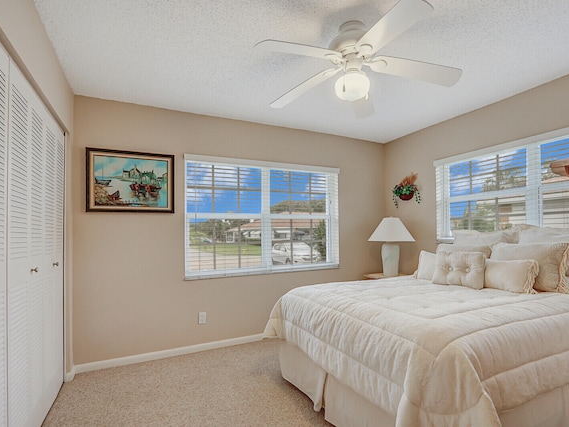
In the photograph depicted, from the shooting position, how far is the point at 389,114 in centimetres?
354

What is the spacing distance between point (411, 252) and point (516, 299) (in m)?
2.09

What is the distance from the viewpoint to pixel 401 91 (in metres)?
2.98

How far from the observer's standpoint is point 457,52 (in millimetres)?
2316

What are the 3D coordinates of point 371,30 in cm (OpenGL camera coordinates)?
(43, 90, -164)

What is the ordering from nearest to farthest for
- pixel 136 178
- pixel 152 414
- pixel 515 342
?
pixel 515 342 < pixel 152 414 < pixel 136 178

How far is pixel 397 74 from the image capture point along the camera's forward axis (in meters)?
2.08

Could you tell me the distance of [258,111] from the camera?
11.2 ft

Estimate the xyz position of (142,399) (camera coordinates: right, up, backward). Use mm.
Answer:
(-1022, -1338, -2386)

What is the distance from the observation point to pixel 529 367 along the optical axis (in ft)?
5.13

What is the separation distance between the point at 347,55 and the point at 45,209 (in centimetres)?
217

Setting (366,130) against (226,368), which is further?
(366,130)

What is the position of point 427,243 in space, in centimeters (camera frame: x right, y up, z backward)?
(169, -36, -396)

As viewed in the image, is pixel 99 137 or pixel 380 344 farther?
pixel 99 137

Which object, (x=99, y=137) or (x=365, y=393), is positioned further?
(x=99, y=137)

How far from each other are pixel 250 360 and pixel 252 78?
2.48 meters

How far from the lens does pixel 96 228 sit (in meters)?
2.98

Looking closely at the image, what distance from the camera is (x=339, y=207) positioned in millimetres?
4256

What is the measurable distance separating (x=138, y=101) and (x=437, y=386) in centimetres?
317

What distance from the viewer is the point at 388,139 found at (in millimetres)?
4460

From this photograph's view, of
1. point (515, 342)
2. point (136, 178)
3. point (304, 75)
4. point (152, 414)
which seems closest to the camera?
point (515, 342)

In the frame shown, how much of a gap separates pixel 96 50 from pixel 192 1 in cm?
91

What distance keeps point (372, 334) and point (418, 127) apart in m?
3.01
